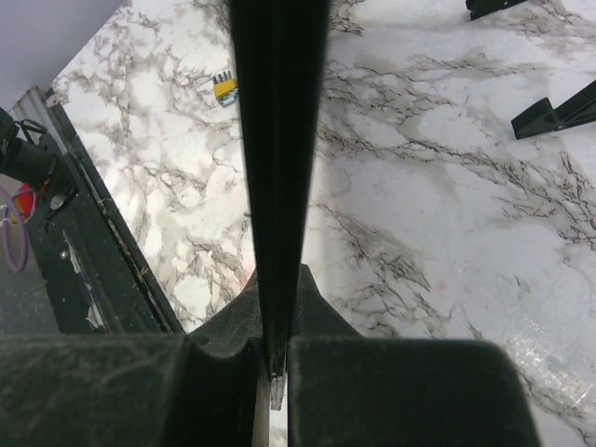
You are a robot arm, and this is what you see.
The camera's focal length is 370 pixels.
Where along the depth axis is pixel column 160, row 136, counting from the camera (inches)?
20.6 inches.
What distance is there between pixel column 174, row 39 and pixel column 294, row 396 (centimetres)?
68.4 centimetres.
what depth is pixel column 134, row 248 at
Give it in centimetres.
46.8 centimetres.
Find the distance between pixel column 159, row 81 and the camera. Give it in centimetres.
57.3 centimetres.
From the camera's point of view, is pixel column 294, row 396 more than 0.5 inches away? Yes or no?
Yes.
